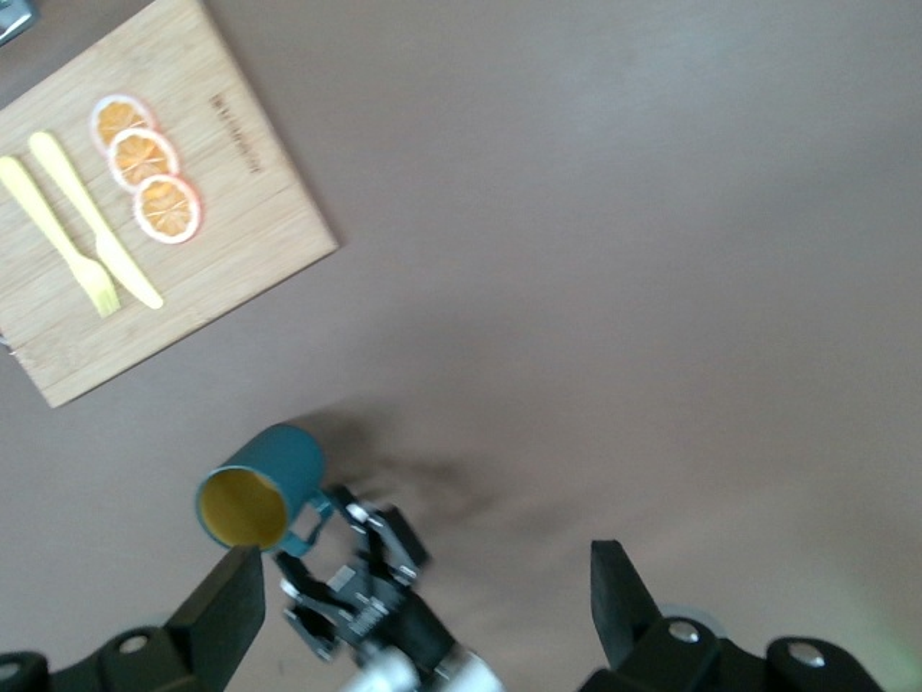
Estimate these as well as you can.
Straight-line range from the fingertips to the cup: 39.1 cm.
